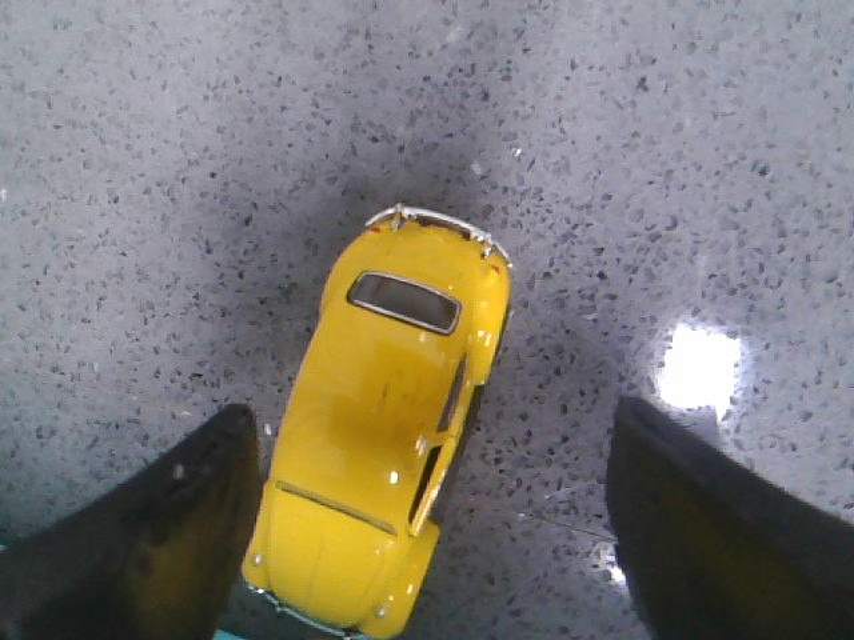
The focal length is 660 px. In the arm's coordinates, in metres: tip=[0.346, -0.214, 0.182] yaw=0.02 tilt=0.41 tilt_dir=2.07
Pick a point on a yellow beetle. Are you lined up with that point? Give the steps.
Yellow beetle: pixel (395, 367)
Where the gripper would land: (448, 444)
Error right in the image ≈ -0.011 m
Error up in the image ≈ 0.017 m
Image right, in the arm's axes = (cos(yaw), sin(yaw)) = (cos(0.02), sin(0.02)) = (1.000, 0.020)
Image up, in the arm's axes = (-sin(yaw), cos(yaw)) = (-0.020, 1.000)
Move = error right × image right + error up × image up = -0.011 × (1.000, 0.020) + 0.017 × (-0.020, 1.000) = (-0.011, 0.017) m
Target = tip + move = (0.346, -0.214) + (-0.011, 0.017) = (0.335, -0.197) m
Length of the move = √((-0.011)² + 0.017²) = 0.02025 m
Lined up (within 0.02 m)? 0.02025 ≥ 0.02, so no
